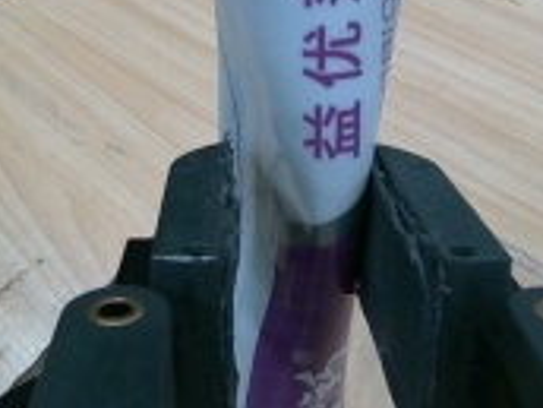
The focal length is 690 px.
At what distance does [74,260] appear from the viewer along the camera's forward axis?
0.25 m

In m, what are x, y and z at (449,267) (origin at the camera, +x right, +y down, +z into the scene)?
(0.019, 0.007, 0.074)

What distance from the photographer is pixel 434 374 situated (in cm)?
7.8

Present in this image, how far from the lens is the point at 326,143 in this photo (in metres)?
0.08

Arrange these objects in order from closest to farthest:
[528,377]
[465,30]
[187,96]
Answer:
[528,377], [187,96], [465,30]

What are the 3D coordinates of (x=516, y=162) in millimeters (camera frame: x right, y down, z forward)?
(97, -17, 278)

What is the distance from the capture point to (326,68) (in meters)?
0.08

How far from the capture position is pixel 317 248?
0.297ft

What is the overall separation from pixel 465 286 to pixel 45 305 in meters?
0.19

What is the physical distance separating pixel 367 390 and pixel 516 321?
0.521 feet

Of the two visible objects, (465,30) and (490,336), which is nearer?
(490,336)

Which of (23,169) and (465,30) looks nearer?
(23,169)

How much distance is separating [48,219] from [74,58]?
0.09m

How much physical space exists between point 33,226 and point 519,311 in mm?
220

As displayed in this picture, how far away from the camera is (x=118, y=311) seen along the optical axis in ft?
0.23

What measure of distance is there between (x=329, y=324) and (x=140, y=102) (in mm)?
219

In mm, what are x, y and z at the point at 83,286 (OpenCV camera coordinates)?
(-67, 29, 243)

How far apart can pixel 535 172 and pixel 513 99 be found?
0.132 ft

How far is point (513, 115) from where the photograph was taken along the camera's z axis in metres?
0.29

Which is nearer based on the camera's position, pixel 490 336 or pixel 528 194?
pixel 490 336

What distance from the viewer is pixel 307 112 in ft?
0.27

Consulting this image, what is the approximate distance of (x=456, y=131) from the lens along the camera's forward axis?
28.8 cm

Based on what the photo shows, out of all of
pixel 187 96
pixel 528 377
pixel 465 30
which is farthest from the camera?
pixel 465 30
